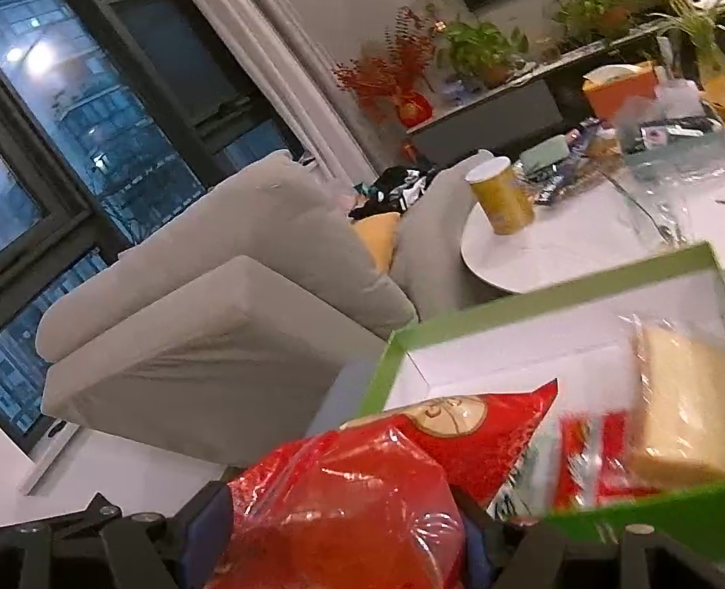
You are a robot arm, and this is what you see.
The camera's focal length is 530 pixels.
Figure out whether the point at <99, 185> or the green box at <685, 515> is nearer the camera. If it isn't there, say 'None'.
=> The green box at <685, 515>
What's the as-the-crow-flies distance from the point at <54, 499> to the grey sofa at <220, 314>? If it isn't there, say 'None'.
=> 32.6 inches
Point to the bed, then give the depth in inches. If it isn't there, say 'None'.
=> None
Work out how far the point at <359, 58> is from the pale wrapped cake at <685, 407>. If it isn't there, say 'None'.
=> 97.3 inches
